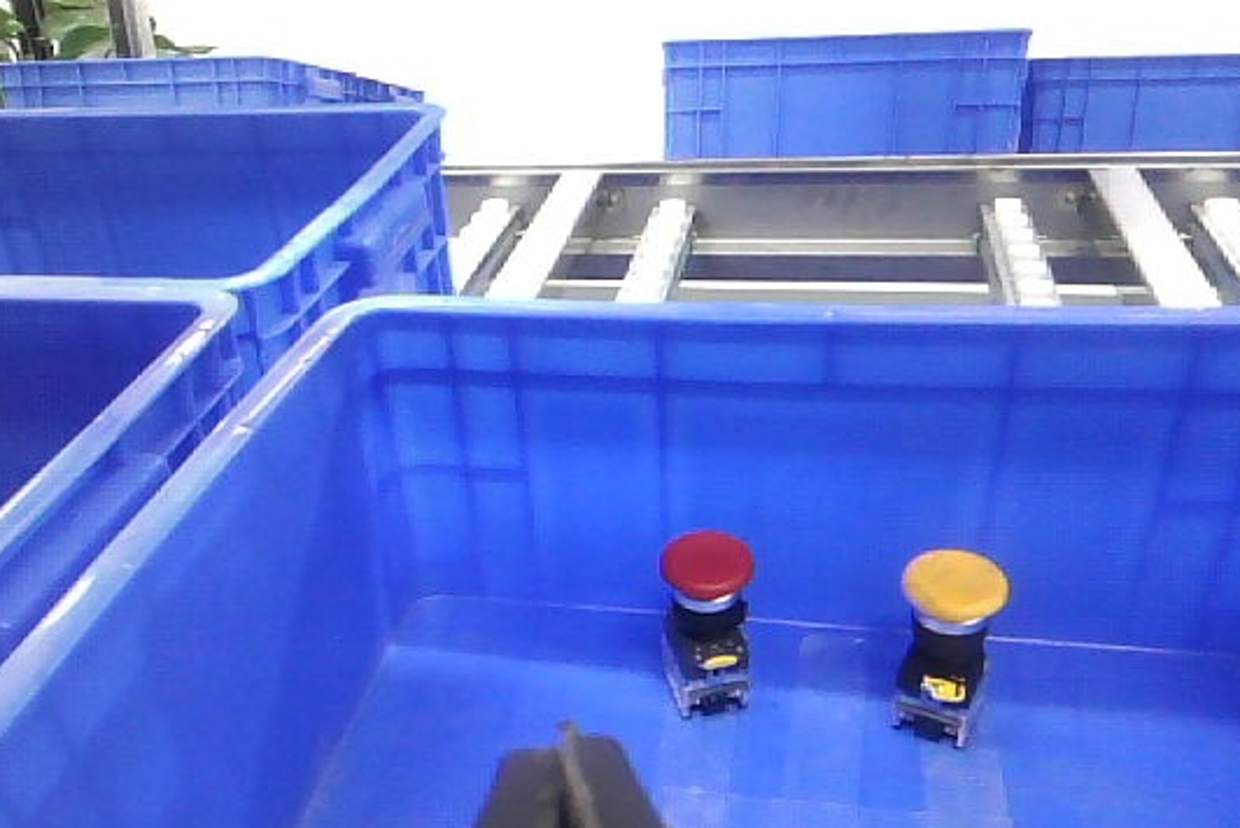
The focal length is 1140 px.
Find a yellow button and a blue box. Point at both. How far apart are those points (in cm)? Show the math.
Yellow button: pixel (954, 584), depth ≈ 44.2 cm
Blue box: pixel (865, 94), depth ≈ 139.4 cm
Difference in the image plane ≈ 58.4 cm
Depth difference = 139.4 - 44.2 = 95.2 cm
Total distance = √(difference in the image plane² + depth difference²) = √(58.4² + 95.2²) = 111.7 cm
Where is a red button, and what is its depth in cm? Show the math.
Pixel: (705, 565)
Edge pixels: (663, 565), (754, 565)
Apparent size = 754 - 663 = 91 px
Physical size ≈ 3.6 cm
Distance = focal length × physical size / apparent size = 1140 × 3.6 / 91 = 45.1 cm
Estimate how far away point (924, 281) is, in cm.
104.2
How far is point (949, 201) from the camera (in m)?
1.056
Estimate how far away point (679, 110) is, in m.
1.445
